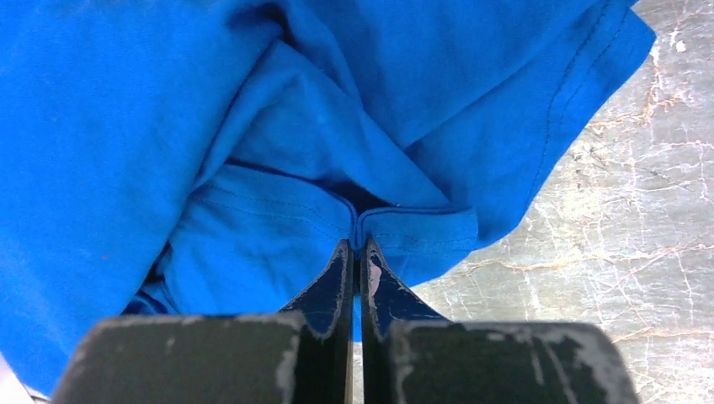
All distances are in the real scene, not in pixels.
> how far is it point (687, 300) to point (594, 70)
~4.8 in.
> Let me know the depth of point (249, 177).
~5.9 in.
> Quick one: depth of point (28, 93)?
~4.9 in.
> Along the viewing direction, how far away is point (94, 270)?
~6.2 in.
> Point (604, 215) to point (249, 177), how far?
~6.1 in.
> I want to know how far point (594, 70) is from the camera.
~4.9 in.
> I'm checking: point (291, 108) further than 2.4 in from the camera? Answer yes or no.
Yes.
